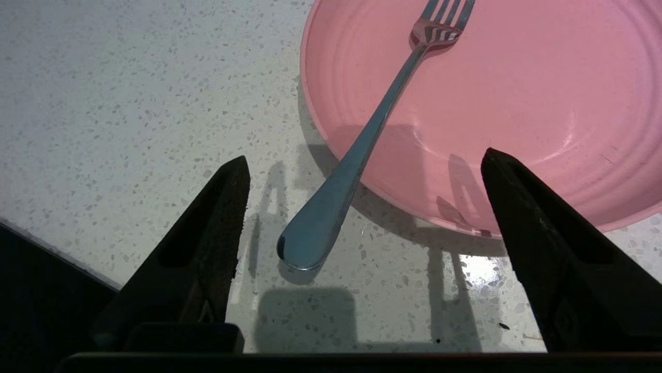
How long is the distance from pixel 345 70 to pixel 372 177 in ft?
0.237

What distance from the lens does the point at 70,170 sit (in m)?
0.198

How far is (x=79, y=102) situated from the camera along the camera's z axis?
21.4cm

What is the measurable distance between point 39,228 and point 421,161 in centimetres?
21.5

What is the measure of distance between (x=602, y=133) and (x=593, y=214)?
0.050m

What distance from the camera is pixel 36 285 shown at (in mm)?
176

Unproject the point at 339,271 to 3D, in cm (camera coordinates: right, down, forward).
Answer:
(0.4, 3.8, 16.2)

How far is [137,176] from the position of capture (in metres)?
0.191

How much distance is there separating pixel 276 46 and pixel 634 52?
197 millimetres

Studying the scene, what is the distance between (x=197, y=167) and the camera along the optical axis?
0.189m

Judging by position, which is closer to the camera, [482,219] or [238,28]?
[482,219]

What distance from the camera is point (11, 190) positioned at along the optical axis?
7.80 inches

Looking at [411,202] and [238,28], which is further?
[238,28]

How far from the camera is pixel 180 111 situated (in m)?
0.202

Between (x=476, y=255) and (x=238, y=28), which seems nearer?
(x=476, y=255)

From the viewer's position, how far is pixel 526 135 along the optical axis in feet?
0.545

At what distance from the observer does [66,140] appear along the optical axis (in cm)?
20.6

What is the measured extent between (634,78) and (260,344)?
0.742ft

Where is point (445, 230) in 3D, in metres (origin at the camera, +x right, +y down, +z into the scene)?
(0.056, 0.019, 0.162)

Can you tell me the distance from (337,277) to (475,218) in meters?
0.069

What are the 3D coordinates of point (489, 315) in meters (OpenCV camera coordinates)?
(0.071, 0.055, 0.148)
